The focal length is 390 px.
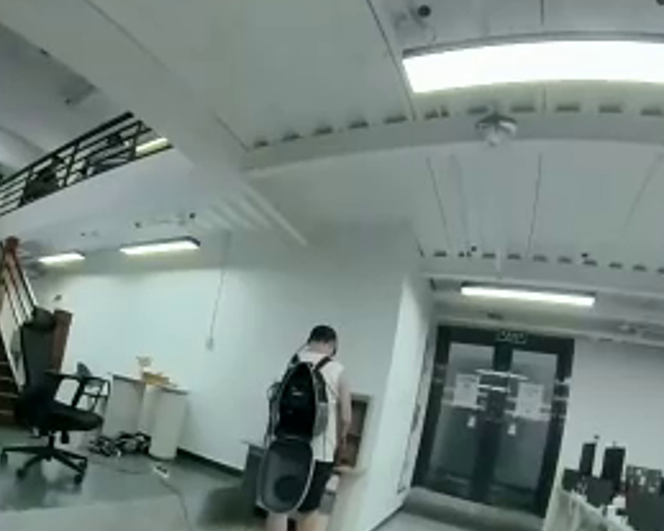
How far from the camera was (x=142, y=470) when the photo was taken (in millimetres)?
2394

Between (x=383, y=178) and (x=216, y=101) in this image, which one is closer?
(x=216, y=101)

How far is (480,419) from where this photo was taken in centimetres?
480.0

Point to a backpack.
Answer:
[296, 450]

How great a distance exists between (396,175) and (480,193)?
0.60m

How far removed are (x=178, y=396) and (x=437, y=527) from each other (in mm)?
3263

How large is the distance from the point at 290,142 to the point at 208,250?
1.96 metres

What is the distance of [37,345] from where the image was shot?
6.205 feet

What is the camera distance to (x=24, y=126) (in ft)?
15.47

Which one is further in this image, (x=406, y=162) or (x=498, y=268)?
(x=498, y=268)

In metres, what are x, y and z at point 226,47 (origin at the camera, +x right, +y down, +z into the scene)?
(-0.462, -1.125, 1.894)

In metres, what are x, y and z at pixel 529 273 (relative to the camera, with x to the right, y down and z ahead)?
(1.790, 0.012, 3.611)

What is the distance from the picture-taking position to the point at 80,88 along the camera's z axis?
14.956 ft

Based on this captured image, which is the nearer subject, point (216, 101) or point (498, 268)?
point (216, 101)

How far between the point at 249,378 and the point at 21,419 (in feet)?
6.64

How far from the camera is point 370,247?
3508 mm

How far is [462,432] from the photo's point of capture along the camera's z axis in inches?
188.37

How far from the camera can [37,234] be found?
3.85 metres
